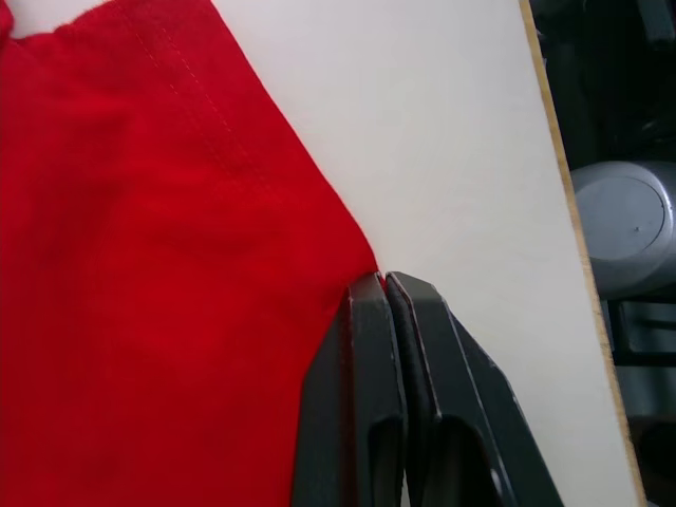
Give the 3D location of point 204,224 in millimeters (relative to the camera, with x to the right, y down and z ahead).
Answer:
(-32, -7, 101)

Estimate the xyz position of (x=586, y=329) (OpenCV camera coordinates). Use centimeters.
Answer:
(6.5, 2.0, 10.7)

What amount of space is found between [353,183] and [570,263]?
61mm

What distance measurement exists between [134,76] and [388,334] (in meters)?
0.093

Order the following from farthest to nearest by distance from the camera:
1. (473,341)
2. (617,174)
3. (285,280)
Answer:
(617,174)
(285,280)
(473,341)

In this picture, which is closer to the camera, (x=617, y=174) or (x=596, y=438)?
(x=596, y=438)

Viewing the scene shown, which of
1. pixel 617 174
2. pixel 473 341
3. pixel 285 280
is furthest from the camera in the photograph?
pixel 617 174

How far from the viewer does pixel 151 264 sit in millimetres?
100

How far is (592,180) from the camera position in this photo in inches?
11.92

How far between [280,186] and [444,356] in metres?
0.059

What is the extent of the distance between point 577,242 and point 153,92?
0.387 ft

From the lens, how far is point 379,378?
0.200 ft

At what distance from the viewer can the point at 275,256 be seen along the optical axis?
0.099 metres

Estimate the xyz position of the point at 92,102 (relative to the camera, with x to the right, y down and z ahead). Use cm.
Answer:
(-6.2, -3.8, 10.4)

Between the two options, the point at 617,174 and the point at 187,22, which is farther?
the point at 617,174

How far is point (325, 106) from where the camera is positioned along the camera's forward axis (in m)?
0.109

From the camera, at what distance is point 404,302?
74 millimetres

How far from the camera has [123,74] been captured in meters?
0.106

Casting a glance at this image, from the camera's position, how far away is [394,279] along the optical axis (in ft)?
0.277

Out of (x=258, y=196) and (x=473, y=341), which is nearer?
(x=473, y=341)

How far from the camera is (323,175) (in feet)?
0.342

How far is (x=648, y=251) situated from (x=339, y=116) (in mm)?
254

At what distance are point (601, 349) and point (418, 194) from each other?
0.063 metres
